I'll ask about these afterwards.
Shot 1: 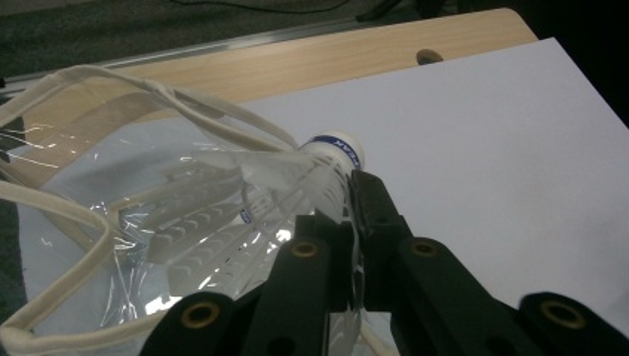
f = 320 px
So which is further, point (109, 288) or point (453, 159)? Point (453, 159).
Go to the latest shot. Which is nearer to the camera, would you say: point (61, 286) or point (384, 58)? Point (61, 286).
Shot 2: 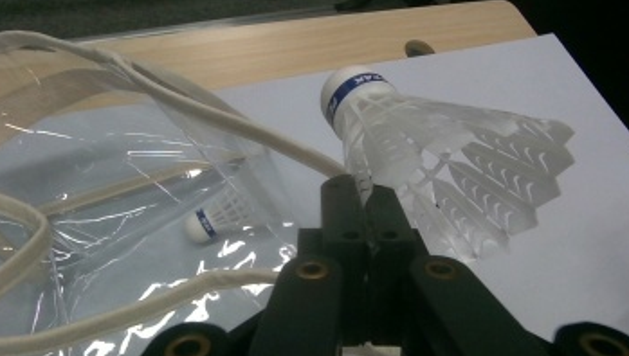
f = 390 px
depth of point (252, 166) 381 mm.
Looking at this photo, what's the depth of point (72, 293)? 297 mm.
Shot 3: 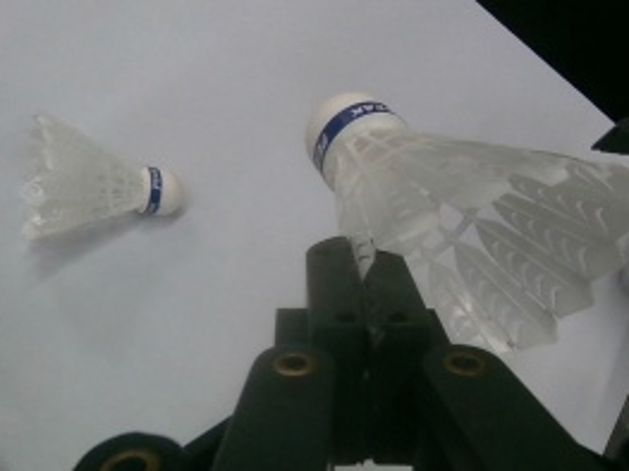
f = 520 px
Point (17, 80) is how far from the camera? 301 mm.
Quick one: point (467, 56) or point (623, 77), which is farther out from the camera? Point (623, 77).
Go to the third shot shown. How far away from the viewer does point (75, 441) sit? 233 mm.
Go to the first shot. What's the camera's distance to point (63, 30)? 1125 mm.
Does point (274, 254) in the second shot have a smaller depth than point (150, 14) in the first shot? Yes.
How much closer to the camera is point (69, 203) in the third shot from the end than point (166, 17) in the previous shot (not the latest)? 1071 mm.
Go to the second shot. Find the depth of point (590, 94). 573 mm.
